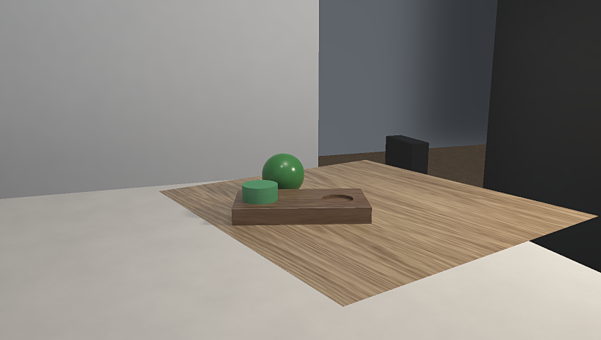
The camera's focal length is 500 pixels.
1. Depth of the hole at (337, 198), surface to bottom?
5 mm
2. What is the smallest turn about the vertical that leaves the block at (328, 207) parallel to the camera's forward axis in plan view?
88°
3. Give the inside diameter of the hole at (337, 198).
44 mm
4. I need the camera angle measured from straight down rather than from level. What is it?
77°
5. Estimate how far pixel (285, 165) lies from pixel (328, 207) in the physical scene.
134 mm
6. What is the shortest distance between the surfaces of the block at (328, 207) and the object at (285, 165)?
16 mm
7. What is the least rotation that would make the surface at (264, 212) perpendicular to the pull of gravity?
90°
